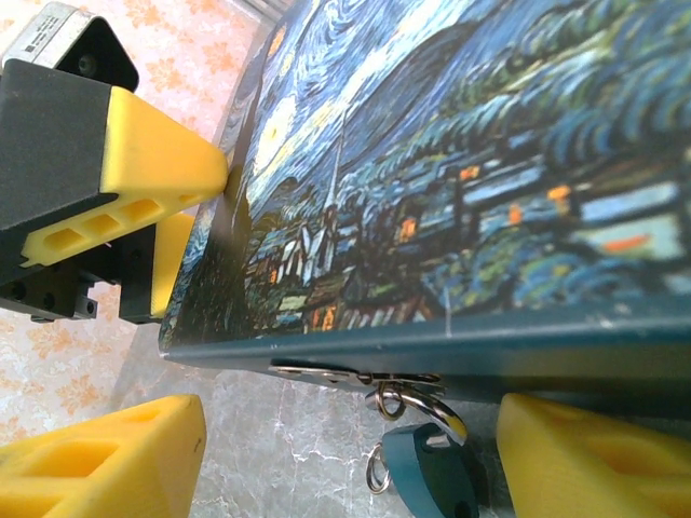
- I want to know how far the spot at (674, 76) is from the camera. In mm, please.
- 31 mm.
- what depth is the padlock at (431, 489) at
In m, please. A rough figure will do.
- About 0.10 m.
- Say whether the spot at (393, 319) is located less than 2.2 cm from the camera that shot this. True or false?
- false
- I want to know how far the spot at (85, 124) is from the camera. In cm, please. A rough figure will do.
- 12 cm.
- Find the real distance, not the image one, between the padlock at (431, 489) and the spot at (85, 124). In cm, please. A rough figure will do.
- The distance is about 13 cm.
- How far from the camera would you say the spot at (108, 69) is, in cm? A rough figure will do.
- Its depth is about 19 cm.
